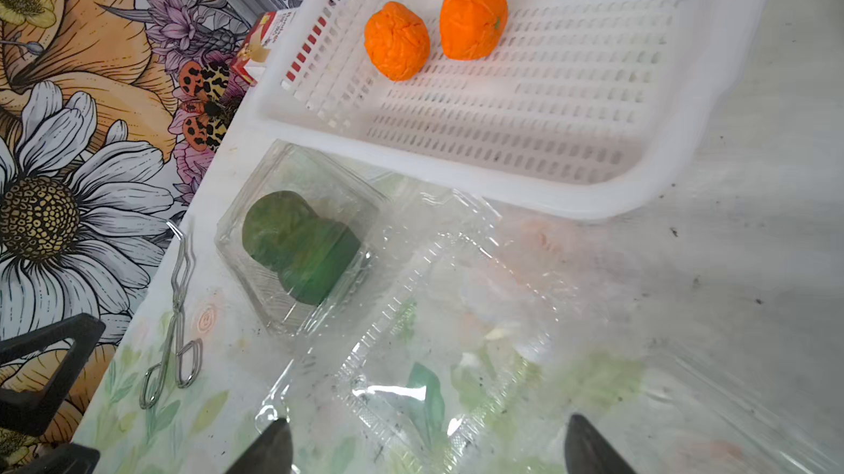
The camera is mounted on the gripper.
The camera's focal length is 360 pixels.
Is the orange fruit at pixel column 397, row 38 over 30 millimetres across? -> yes
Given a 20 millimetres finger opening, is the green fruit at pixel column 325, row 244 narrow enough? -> no
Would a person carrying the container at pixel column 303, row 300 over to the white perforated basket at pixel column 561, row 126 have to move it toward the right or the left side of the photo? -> right
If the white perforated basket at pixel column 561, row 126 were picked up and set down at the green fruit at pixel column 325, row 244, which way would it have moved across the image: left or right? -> left
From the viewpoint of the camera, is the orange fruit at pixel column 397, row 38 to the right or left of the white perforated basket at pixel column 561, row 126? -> left
